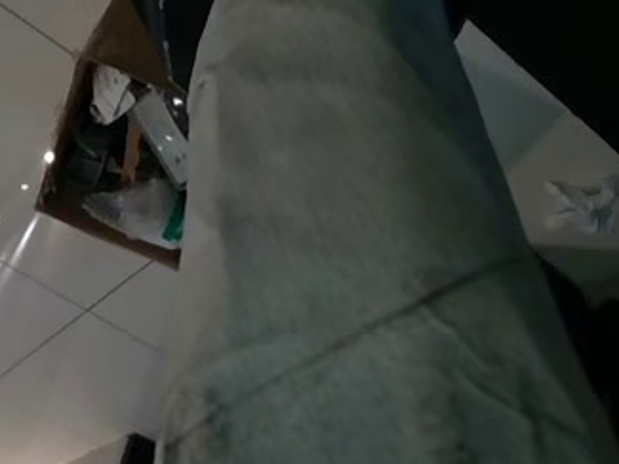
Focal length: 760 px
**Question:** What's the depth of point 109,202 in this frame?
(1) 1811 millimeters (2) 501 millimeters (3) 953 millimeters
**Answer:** (3) 953 millimeters

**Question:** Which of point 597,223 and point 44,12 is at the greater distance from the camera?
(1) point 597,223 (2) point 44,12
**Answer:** (1) point 597,223

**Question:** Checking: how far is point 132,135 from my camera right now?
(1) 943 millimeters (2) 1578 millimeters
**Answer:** (1) 943 millimeters

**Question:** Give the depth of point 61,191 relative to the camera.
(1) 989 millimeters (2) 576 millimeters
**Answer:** (1) 989 millimeters

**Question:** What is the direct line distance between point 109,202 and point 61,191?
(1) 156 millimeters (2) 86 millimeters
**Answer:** (2) 86 millimeters

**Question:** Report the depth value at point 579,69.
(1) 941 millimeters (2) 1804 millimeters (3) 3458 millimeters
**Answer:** (1) 941 millimeters

